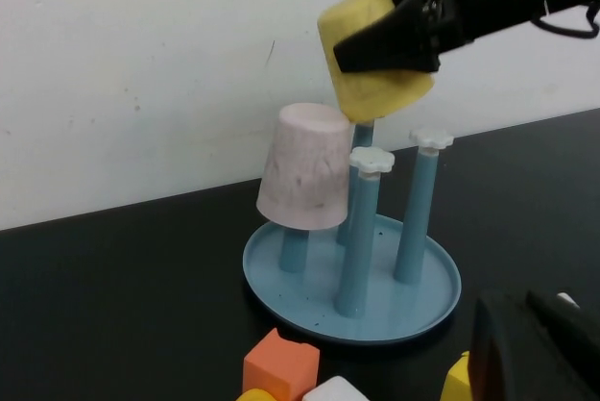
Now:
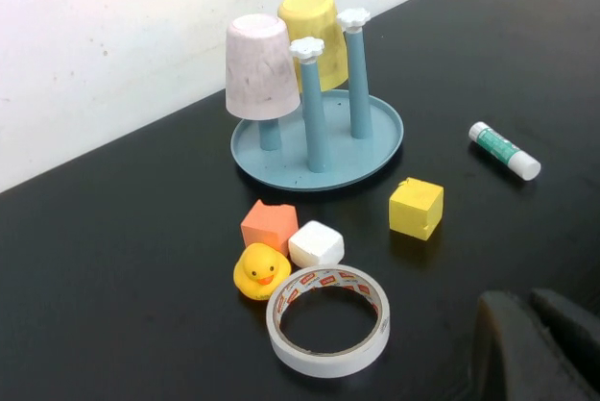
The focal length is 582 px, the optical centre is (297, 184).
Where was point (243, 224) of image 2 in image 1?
[247, 358]
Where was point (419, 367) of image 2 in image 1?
out of view
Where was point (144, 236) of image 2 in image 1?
[116, 338]
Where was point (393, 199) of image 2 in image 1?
[452, 374]
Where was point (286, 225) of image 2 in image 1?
[303, 375]
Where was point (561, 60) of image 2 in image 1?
out of view
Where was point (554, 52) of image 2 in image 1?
out of view
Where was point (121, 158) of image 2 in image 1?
[121, 233]
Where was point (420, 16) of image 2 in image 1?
[490, 160]
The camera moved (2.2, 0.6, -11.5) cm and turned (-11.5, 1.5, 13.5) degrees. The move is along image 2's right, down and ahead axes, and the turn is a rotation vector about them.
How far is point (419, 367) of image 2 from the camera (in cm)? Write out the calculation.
Same point in image 1: out of view, so can't triangulate
Estimated depth ≈ 41.4 cm
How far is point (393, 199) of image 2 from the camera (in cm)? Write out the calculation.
Same point in image 1: (452, 374)
Lens distortion: small
Without the rotation = (452, 374) rotated by (11.5, -1.5, -13.5) degrees = (455, 214)
Disparity in x = 455 - 393 = 62 px
Pixels from centre = 455 - 297 = 158 px
Depth = (focal length · move right - pixels from centre · move ahead) / disparity = (582 · 2.2 - 158 · (-11.5)) / 62 = (1280.4 - (-1817)) / 62 = 3097.4 / 62 = 50.0 cm
